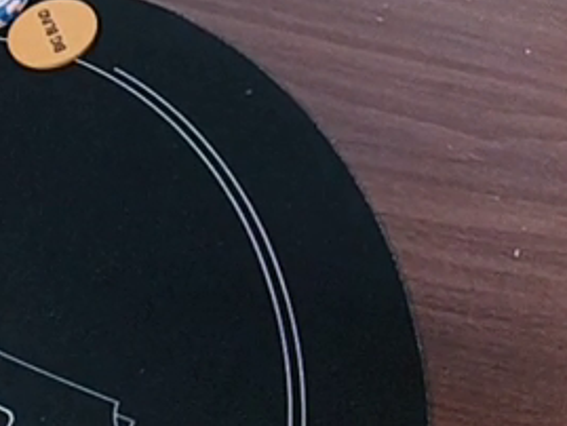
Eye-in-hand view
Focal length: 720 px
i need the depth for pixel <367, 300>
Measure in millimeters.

about 281 mm

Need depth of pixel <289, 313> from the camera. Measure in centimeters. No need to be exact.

about 28 cm

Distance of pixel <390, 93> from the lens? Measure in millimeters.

about 337 mm

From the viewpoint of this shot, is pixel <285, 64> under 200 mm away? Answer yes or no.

no

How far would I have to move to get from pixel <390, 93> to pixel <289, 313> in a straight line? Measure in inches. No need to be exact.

about 5 in

